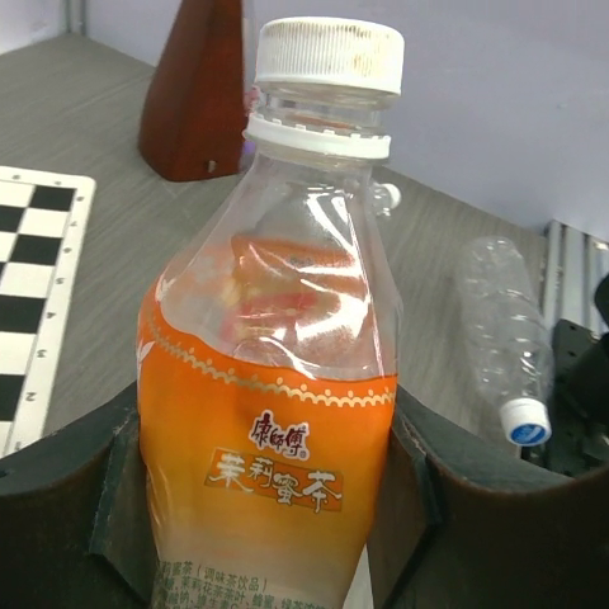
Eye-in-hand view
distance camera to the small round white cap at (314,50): 0.099 metres
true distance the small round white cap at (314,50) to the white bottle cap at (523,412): 0.363 metres
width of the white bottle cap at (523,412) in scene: 0.031 metres
